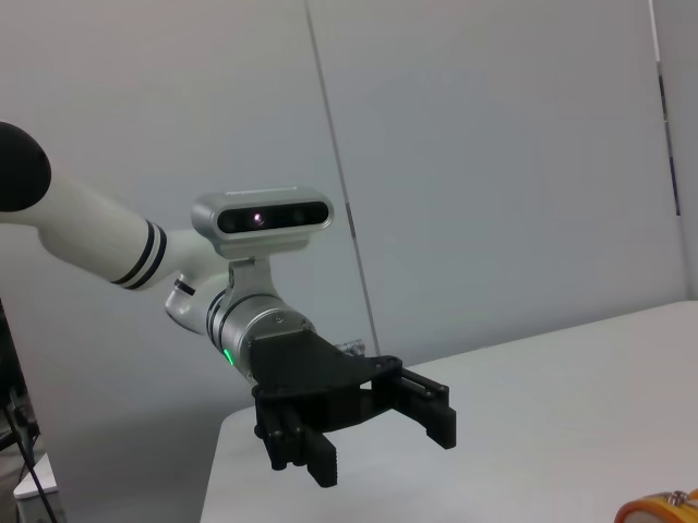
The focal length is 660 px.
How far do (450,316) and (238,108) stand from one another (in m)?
0.361

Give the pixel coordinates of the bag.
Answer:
[660, 508]

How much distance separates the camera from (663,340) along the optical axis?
0.733 m

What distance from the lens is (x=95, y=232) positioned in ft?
1.534

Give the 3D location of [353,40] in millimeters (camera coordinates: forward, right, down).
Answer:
(767, -3, -257)

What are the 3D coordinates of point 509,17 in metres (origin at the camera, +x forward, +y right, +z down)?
(0.775, 0.179, -0.286)

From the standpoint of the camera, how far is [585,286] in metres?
0.833

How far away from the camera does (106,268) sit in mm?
484

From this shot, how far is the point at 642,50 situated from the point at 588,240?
23.2cm

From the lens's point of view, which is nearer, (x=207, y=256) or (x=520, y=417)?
(x=207, y=256)

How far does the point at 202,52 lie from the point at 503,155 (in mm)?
372

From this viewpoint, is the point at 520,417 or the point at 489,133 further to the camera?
the point at 489,133

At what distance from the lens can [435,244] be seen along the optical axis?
0.814 metres

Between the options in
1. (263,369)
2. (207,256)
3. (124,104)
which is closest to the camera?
(263,369)

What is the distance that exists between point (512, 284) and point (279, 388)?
536mm

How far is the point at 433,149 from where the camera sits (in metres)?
0.795

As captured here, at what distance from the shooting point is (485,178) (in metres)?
0.805

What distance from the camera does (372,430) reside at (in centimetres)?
66.1
